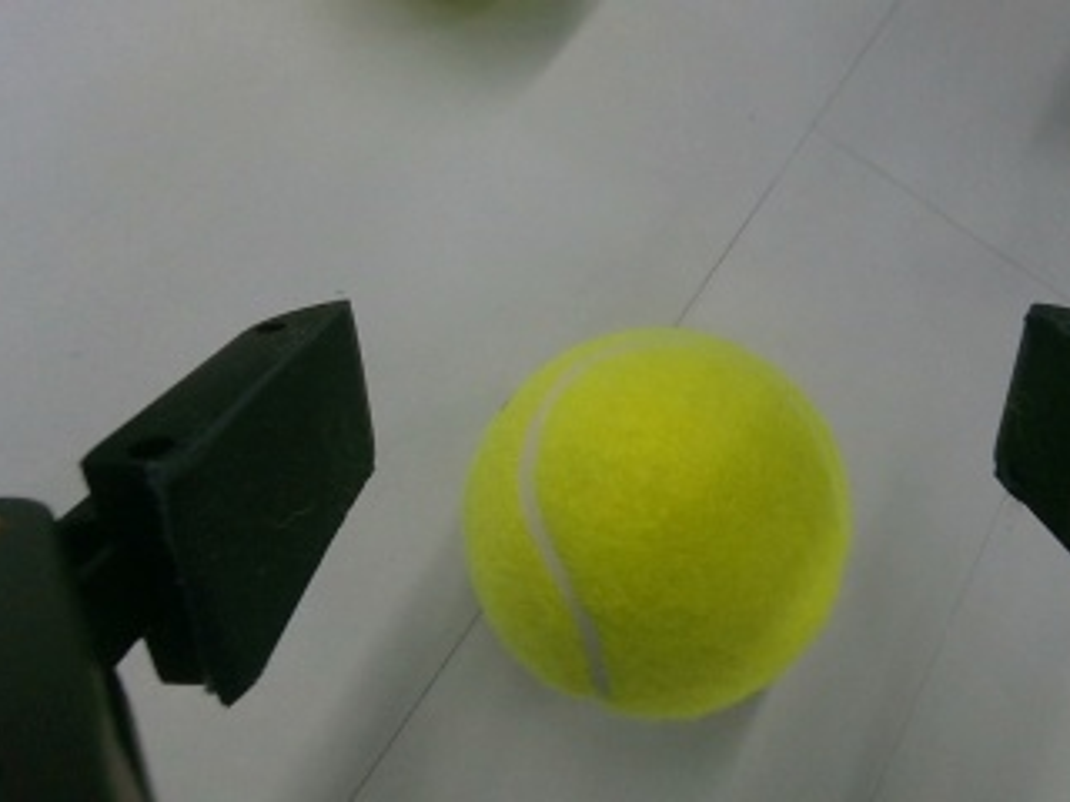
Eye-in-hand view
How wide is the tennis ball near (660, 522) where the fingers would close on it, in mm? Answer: approximately 62 mm
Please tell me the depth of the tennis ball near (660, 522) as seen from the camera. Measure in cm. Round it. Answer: approximately 10 cm
